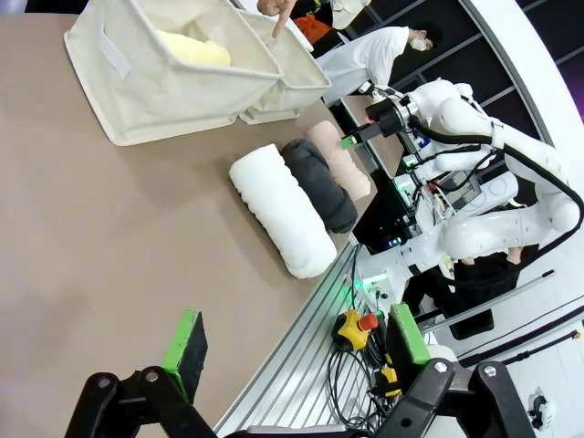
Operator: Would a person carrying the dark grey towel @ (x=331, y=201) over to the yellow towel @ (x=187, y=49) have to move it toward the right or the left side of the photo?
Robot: Left
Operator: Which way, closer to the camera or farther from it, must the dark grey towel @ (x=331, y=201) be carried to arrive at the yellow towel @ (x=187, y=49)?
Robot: Closer
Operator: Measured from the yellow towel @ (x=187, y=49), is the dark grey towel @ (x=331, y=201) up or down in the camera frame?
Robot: Down
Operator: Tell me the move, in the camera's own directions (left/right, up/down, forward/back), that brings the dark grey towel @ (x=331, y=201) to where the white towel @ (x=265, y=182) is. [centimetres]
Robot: Left by 11.7 centimetres, then up by 1.5 centimetres, then back by 15.7 centimetres
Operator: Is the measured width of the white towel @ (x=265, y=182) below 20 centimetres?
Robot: Yes
